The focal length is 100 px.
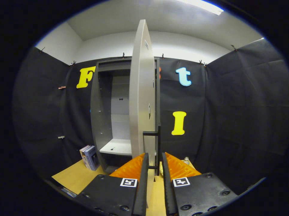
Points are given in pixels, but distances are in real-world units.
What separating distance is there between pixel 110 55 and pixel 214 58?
4.843 ft

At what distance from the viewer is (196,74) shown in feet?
3.367

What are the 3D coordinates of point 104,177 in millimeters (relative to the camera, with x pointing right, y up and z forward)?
(-41, -74, 64)

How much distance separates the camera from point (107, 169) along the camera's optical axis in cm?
50.0

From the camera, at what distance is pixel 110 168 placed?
525mm

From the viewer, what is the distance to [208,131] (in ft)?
3.046

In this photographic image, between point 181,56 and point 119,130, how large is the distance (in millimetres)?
1216

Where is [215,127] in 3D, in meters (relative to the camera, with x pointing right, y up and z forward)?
(0.757, -0.243, 0.842)

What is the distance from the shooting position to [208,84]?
3.270 feet

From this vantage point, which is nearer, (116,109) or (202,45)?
(116,109)

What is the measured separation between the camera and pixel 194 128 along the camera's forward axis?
3.296 ft

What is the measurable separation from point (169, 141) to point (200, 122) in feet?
1.462

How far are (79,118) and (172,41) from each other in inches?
65.94

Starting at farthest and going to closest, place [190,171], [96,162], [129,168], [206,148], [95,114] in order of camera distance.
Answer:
[206,148] > [96,162] > [95,114] > [129,168] > [190,171]

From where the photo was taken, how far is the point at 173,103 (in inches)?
40.32

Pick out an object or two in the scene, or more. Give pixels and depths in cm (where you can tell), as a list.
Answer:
- shoe cabinet (102, 114): 59.8 cm
- dark bar handle (159, 141)

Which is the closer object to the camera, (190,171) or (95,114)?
(190,171)

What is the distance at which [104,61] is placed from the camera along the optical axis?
49.8 cm
